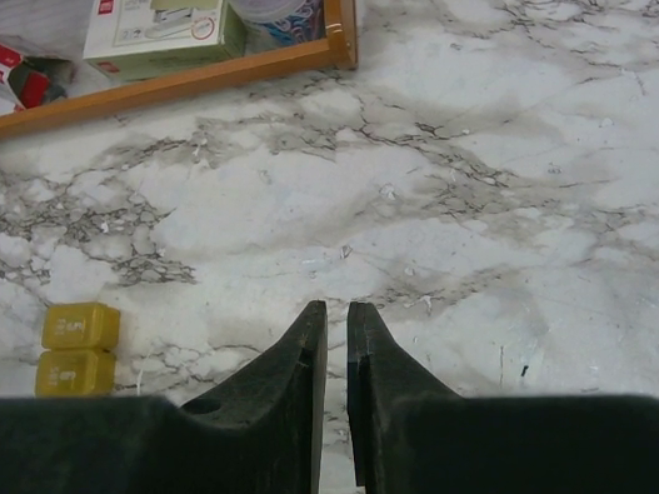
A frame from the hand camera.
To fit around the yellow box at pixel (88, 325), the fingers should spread 1.1 inches.
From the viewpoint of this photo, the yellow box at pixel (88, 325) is 12.0 inches away.
